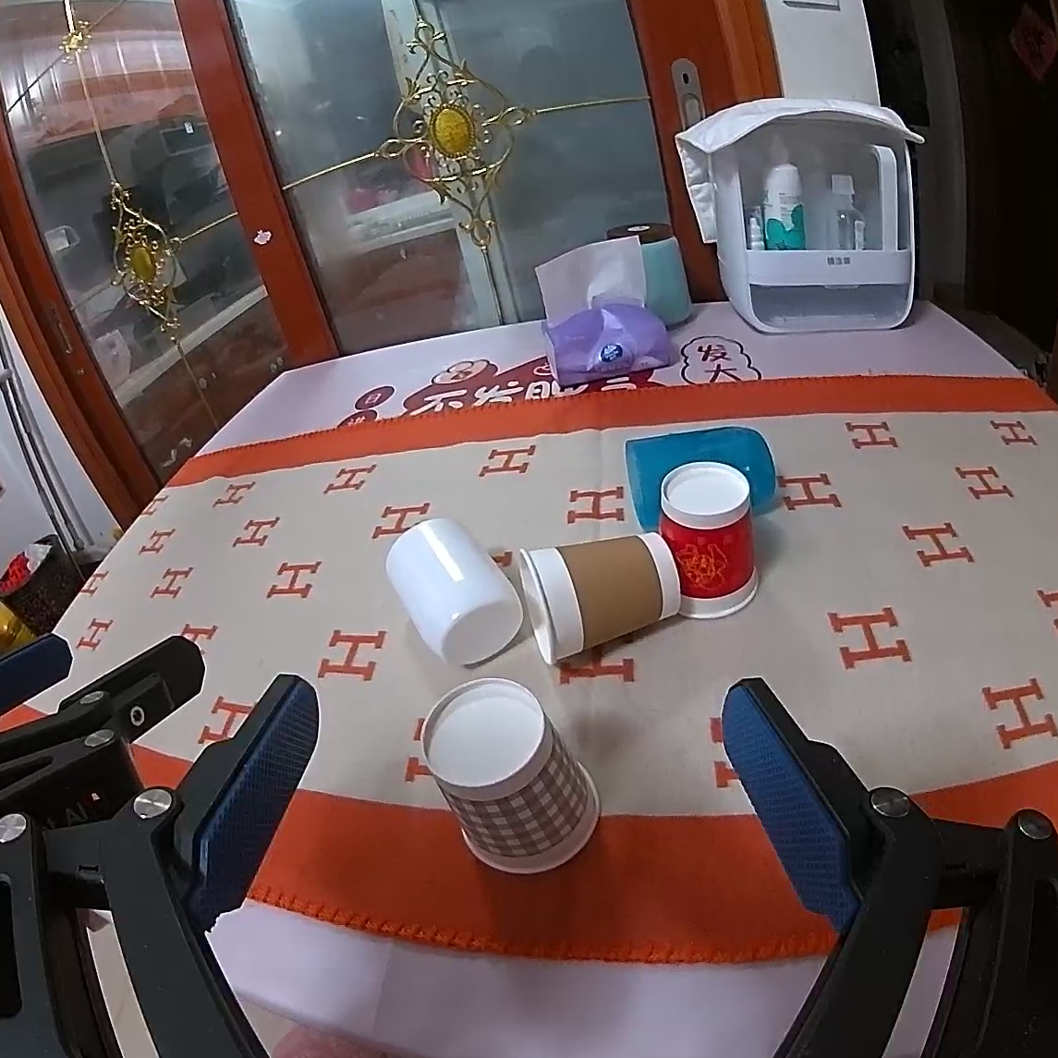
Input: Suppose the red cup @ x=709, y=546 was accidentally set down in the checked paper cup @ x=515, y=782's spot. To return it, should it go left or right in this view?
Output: right
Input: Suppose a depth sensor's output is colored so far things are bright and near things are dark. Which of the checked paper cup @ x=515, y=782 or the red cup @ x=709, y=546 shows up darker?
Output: the checked paper cup
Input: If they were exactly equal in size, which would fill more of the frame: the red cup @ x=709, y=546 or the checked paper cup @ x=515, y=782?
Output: the checked paper cup
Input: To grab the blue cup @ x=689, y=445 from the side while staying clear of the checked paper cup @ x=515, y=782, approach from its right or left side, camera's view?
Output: right
